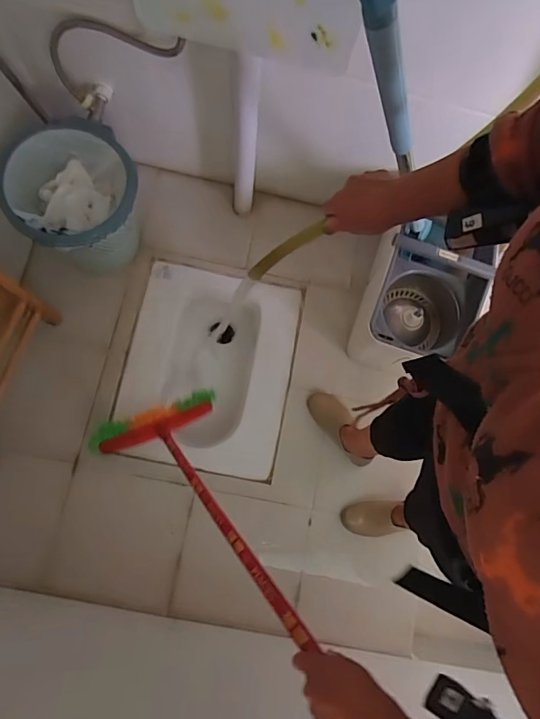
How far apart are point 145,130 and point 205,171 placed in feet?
0.573

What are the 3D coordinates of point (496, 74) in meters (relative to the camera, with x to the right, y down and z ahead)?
(0.416, -0.522, 0.814)

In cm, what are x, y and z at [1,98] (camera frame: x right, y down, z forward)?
(-50.8, -49.5, 86.4)

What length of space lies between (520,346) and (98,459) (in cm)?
102.8

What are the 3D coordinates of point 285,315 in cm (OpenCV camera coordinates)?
(4.3, -11.8, 118.9)

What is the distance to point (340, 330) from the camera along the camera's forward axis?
1.213 metres

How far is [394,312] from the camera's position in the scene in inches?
41.98

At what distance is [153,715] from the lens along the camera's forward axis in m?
0.724

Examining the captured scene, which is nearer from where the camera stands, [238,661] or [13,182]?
[238,661]

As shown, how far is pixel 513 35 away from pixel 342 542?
3.540 feet

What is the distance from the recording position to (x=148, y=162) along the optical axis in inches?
47.21

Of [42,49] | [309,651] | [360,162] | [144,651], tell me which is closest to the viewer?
[309,651]

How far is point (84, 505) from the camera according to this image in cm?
101.5

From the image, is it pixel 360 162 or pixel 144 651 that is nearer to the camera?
pixel 144 651

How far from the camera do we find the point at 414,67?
2.595 feet

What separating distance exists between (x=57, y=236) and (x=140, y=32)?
414 mm

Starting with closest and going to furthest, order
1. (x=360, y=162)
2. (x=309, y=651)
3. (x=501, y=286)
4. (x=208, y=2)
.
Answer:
(x=501, y=286) < (x=309, y=651) < (x=208, y=2) < (x=360, y=162)

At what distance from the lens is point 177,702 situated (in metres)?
0.756

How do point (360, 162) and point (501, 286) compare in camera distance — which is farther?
point (360, 162)

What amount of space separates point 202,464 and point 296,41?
2.881 ft

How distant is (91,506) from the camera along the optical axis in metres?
1.018

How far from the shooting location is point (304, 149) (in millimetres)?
1032

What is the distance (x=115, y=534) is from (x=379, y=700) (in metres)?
0.763
